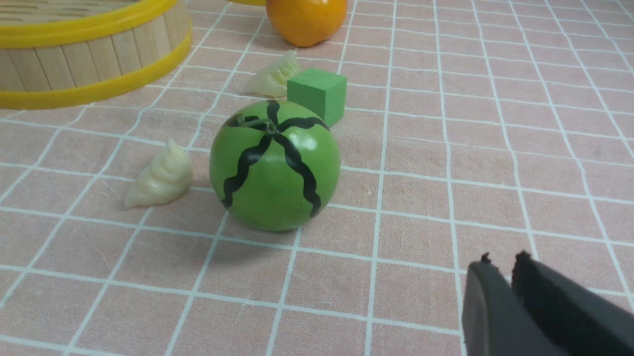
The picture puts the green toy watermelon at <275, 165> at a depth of 23 cm.
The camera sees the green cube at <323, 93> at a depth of 33 cm.
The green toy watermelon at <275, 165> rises 8 cm from the table.
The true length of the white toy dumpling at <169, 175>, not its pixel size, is 4 cm.
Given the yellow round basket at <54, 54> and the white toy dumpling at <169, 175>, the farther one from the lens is the yellow round basket.
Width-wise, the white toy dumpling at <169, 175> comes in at 3 cm.
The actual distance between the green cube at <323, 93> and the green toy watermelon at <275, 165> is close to 12 cm.
